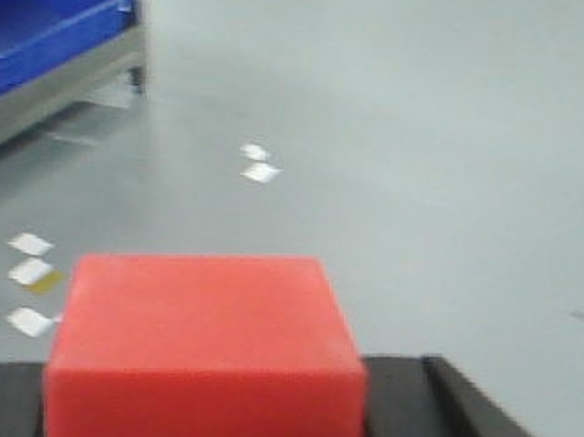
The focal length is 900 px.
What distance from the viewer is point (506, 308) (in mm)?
1601

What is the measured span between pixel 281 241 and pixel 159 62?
0.765 metres

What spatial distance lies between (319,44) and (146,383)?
2329 mm

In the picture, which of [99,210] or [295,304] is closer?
[295,304]

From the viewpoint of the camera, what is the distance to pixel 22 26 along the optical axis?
75.61 inches

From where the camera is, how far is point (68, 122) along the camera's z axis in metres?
1.989

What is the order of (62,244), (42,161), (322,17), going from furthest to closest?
1. (322,17)
2. (42,161)
3. (62,244)

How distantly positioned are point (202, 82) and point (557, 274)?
37.26 inches

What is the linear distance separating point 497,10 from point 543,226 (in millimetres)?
1023

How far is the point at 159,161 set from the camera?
1.888 meters

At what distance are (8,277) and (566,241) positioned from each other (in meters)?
1.043

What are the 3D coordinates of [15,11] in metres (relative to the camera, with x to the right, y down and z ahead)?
(-0.624, -0.469, 1.956)

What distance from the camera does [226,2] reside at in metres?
2.560

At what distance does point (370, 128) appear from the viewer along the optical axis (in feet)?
6.717

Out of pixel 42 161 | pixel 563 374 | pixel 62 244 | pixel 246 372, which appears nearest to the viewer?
pixel 246 372

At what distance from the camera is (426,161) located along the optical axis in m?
1.955

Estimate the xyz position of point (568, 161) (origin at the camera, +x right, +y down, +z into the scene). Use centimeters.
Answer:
(58.7, -12.6, 199.3)

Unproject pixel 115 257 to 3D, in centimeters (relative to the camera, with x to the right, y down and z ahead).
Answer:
(-2.4, 0.5, 11.8)

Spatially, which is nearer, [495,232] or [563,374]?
[563,374]

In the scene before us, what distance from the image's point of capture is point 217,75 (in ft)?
7.233

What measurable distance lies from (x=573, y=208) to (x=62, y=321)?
6.063ft

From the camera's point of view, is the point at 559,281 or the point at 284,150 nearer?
the point at 559,281

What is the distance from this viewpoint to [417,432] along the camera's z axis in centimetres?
10.1
